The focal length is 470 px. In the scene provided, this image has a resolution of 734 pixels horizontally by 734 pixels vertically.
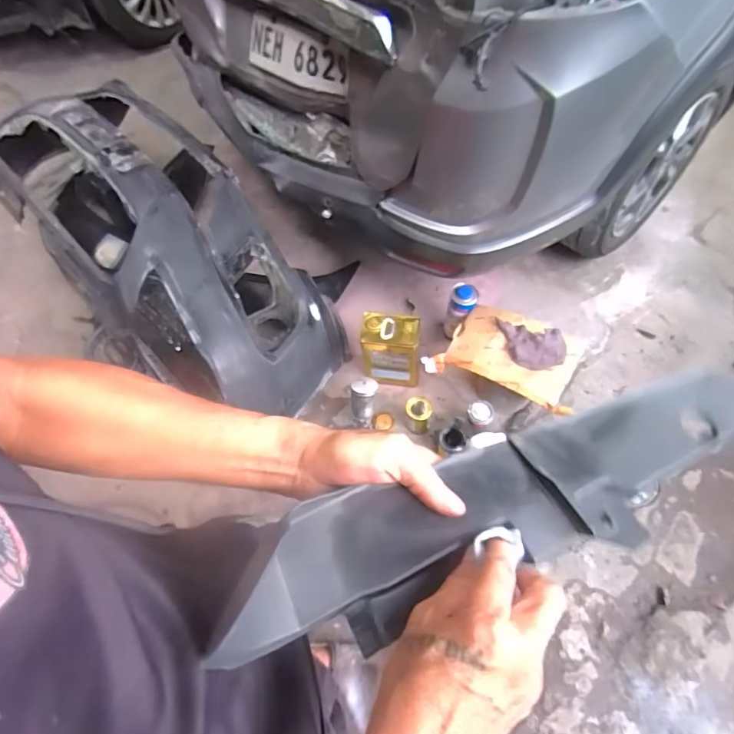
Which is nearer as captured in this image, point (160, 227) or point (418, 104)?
point (418, 104)

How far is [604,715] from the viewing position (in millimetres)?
1034

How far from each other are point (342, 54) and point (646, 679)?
64.59 inches

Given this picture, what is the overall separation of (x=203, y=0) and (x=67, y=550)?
1.52m

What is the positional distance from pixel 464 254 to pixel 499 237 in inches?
3.61

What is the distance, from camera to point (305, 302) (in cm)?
133.2

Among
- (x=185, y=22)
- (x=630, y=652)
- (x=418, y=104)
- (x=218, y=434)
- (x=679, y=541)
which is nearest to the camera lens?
(x=218, y=434)

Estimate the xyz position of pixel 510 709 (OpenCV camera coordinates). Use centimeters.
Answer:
(7.9, 18.8, 25.1)

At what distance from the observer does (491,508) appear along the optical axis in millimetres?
336

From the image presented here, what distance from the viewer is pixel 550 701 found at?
1.05m

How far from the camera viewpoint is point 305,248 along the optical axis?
172.2 cm

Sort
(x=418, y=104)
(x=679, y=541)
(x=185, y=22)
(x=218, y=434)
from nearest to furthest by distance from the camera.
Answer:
(x=218, y=434), (x=418, y=104), (x=679, y=541), (x=185, y=22)

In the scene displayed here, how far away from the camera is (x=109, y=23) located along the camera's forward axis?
2.21 m

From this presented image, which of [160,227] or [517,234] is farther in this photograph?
[160,227]

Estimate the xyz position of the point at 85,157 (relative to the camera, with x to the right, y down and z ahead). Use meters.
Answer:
(-0.773, -0.574, 1.308)

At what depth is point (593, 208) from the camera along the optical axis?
3.917 ft

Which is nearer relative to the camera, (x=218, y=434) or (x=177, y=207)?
(x=218, y=434)

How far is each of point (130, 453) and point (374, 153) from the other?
999 mm

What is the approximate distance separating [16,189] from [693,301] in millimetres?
2117

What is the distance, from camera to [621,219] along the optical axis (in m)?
1.43

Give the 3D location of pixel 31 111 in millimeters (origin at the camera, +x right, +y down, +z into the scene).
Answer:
(-989, -753, 1412)

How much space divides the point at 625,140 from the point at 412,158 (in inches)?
19.23

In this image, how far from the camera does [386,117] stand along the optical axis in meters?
1.09
